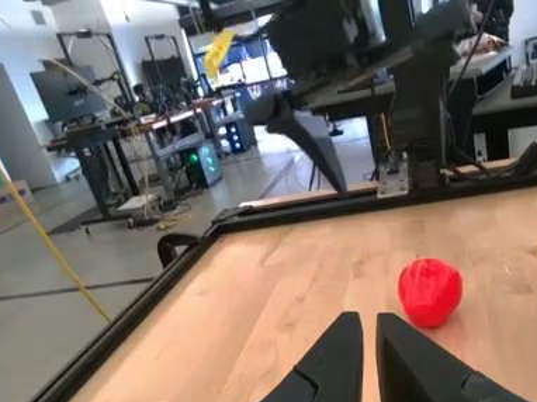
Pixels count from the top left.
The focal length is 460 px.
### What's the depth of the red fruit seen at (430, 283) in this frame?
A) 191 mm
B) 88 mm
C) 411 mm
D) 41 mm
C

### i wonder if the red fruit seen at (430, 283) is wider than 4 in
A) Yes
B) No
B

